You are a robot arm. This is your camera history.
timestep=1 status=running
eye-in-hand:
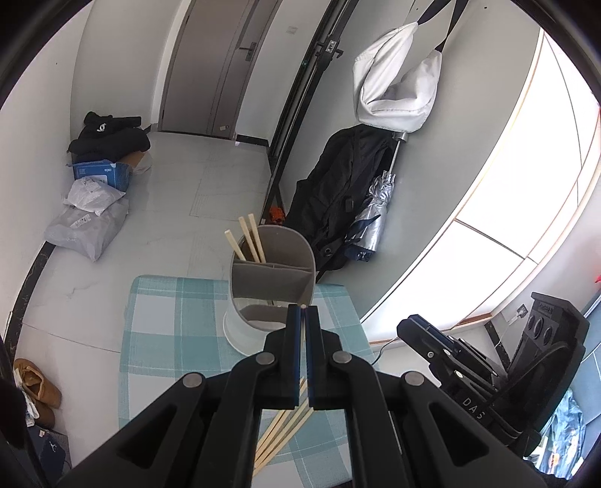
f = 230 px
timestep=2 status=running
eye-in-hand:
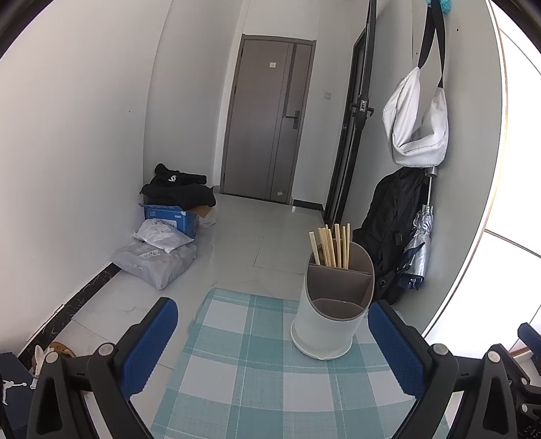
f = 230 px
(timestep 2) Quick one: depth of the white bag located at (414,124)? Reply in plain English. Around 518 mm.
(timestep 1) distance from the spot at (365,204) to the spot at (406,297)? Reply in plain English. approx 277 mm
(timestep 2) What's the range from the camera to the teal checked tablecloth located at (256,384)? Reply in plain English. I'd say 260 mm.
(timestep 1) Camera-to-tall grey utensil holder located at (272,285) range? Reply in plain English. Around 304 mm.
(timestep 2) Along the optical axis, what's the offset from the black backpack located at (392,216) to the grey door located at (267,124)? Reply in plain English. 1853 mm.
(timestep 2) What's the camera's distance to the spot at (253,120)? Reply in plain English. About 2376 mm from the camera.
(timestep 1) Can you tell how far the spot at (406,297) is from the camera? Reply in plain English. The camera is 572 mm from the spot at (406,297).
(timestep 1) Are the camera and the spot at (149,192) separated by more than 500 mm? Yep
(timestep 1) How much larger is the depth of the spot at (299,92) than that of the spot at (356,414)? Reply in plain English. The spot at (299,92) is 1565 mm farther back.
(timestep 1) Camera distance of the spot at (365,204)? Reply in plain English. Roughly 513 mm.
